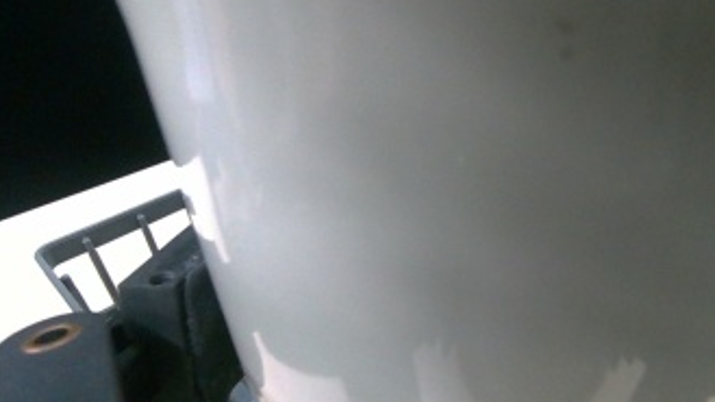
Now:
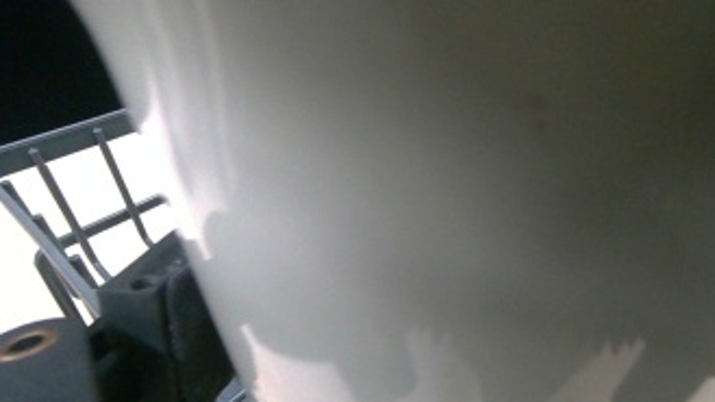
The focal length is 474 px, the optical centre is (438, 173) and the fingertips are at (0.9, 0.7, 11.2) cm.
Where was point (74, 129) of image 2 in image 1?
[122, 216]
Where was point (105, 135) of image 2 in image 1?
[147, 220]
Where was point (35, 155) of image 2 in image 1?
[88, 243]
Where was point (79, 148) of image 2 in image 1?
[124, 233]
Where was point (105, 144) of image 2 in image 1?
[147, 227]
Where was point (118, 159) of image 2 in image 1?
[156, 238]
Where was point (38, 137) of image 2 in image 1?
[90, 227]
